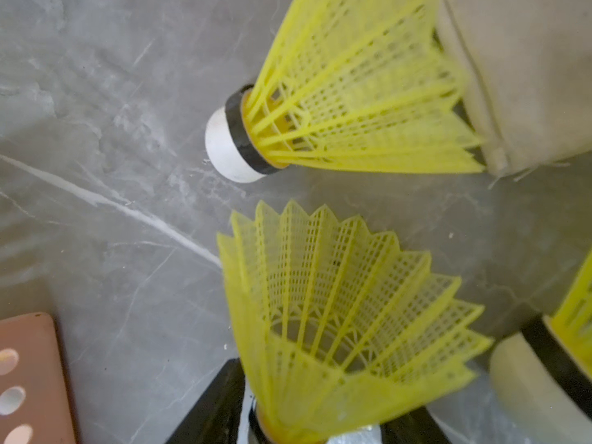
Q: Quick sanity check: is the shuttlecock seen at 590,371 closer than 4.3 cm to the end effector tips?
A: No.
